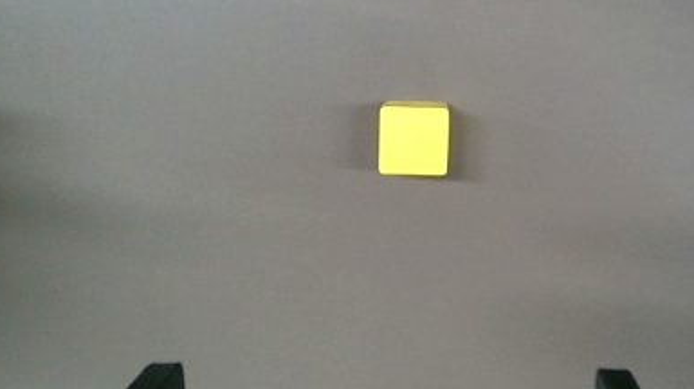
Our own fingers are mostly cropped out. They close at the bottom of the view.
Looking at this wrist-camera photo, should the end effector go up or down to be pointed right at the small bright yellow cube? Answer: Up.
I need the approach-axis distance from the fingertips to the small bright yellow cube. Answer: 33.7 centimetres.
